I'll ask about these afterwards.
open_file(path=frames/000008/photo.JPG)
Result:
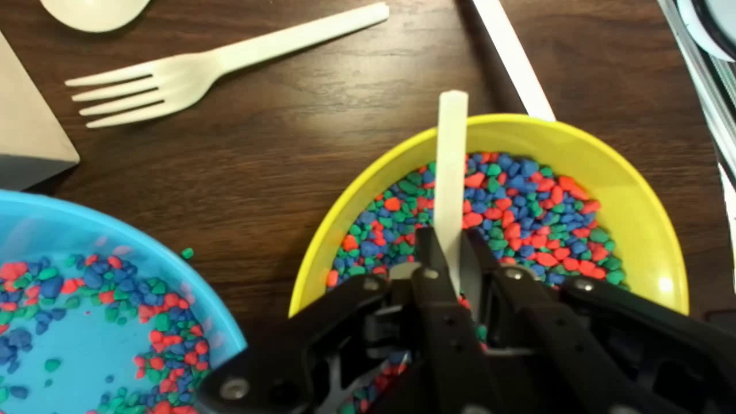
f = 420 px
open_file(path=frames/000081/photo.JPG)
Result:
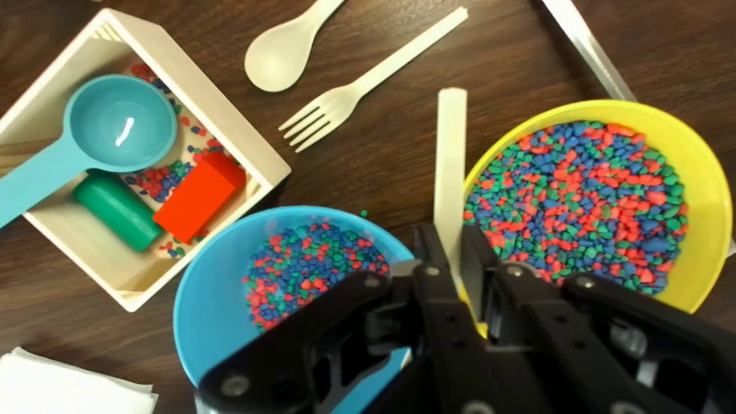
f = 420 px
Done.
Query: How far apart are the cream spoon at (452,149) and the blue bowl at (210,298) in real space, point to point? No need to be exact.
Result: Somewhere around 215 millimetres.
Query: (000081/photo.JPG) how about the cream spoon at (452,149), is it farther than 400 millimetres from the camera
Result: No
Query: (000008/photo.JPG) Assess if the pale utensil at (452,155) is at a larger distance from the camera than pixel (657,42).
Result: No
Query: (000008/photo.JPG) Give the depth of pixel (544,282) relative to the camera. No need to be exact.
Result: That's 211 millimetres.
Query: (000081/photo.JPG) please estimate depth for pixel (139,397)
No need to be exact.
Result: Approximately 360 millimetres.
